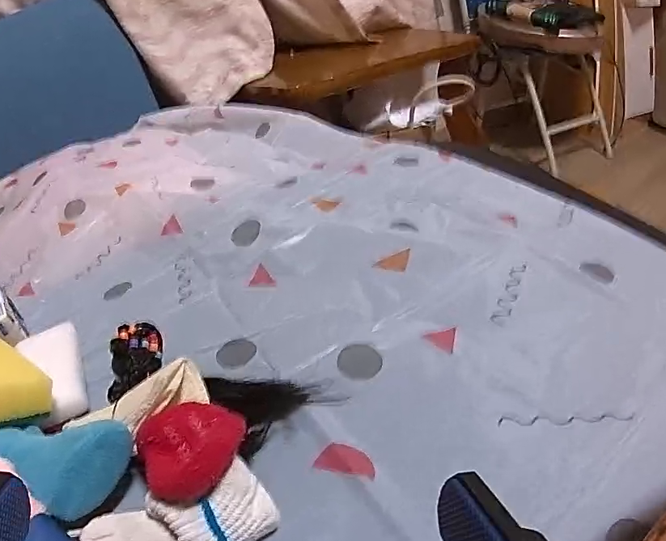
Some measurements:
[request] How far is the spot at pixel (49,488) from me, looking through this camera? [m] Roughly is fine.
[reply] 0.21m.
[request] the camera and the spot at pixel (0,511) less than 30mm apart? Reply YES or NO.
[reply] NO.
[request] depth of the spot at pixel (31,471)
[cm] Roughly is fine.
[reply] 21cm.
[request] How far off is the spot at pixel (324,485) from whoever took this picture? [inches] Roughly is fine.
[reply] 10in.
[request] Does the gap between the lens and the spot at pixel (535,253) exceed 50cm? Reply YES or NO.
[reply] NO.
